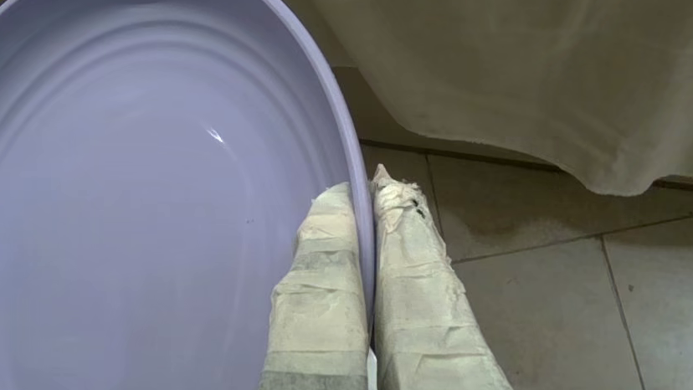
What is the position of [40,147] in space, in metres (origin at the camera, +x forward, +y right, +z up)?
(0.193, -0.112, 0.017)

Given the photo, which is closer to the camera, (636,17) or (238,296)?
(238,296)

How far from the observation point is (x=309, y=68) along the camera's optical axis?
0.14m

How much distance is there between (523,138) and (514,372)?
32.4 cm

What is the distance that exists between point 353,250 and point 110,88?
124 mm

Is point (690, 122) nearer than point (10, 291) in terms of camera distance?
No

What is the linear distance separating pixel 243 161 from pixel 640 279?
2.025 ft

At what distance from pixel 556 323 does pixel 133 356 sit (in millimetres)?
596

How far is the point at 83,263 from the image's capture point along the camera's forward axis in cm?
17.9

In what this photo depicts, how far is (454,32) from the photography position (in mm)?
379

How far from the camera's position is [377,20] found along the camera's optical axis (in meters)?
0.39

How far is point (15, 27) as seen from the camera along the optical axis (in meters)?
0.18

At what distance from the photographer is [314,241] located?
10.8 centimetres

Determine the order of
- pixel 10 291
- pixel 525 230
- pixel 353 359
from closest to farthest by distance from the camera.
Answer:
pixel 353 359 < pixel 10 291 < pixel 525 230

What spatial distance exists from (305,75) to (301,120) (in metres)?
0.01

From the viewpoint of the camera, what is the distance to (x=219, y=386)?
0.15m

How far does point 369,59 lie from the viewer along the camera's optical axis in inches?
16.72

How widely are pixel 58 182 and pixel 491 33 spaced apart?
290mm

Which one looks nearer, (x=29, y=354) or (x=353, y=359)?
(x=353, y=359)

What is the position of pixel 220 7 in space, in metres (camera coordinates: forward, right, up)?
(0.164, -0.038, 0.056)

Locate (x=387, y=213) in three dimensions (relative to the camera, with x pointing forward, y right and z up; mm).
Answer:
(117, 9, -4)

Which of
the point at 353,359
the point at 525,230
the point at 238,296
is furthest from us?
the point at 525,230

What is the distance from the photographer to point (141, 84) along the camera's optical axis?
181 mm
